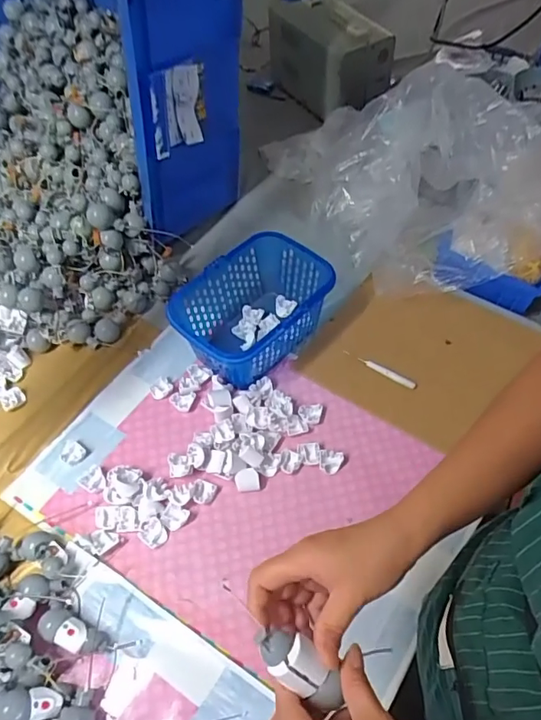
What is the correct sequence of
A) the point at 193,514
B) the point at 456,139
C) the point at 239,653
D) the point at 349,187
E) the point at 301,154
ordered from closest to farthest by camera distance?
the point at 239,653
the point at 193,514
the point at 456,139
the point at 349,187
the point at 301,154

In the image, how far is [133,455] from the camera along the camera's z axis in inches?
27.90

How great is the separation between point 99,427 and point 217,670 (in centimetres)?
36.7

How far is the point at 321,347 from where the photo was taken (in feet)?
2.650

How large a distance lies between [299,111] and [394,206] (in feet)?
1.512

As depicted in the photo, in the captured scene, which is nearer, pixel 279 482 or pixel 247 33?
pixel 279 482

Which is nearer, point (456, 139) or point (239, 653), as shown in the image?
point (239, 653)

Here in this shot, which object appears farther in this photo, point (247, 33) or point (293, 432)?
point (247, 33)

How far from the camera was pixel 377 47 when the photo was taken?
3.406ft

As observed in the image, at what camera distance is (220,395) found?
733 millimetres

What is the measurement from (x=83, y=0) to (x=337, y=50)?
1.508 feet

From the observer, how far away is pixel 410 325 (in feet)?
2.616

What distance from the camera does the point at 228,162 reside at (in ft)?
3.071

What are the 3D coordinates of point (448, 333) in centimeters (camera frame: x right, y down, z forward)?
(27.7, -3.8, 79.5)

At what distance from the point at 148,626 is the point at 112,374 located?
0.388 meters

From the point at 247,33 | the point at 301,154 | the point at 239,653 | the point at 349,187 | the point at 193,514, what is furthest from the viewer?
the point at 247,33

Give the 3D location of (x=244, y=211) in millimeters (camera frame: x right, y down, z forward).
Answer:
(-47, -265, 983)

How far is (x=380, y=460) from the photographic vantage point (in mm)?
684

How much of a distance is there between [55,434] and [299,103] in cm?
88.9

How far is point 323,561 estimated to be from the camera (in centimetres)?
35.4

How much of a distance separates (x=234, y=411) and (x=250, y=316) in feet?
0.587

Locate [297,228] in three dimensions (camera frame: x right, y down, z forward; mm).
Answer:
(48, -222, 923)

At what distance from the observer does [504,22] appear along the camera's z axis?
4.616 ft
